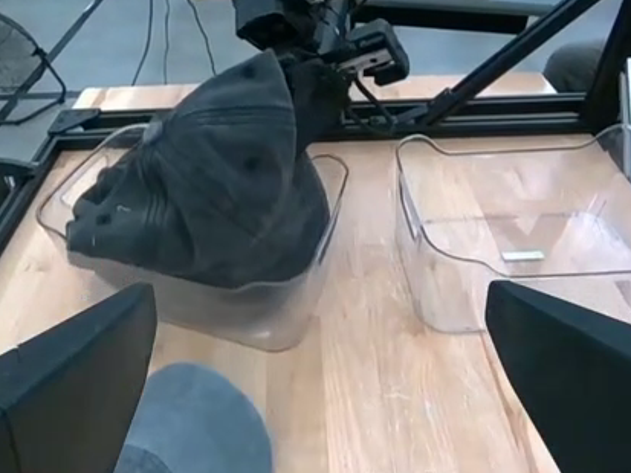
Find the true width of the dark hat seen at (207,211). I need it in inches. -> 5.4 inches
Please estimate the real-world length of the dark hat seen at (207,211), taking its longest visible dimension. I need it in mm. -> 202 millimetres
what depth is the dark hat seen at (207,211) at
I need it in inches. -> 14.3 inches
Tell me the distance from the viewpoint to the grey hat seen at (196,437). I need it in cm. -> 33.7 centimetres
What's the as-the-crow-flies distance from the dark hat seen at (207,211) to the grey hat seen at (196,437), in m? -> 0.157 metres
